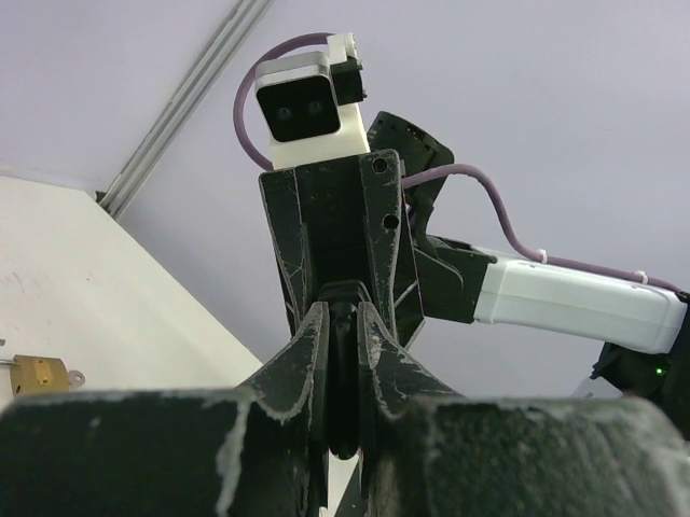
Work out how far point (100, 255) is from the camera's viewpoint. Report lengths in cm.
64.7

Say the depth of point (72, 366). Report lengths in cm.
43.7

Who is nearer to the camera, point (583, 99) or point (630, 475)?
point (630, 475)

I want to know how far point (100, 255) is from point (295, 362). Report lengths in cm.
67.2

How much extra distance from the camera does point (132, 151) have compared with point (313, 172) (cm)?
59.1

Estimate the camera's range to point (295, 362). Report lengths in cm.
9.2

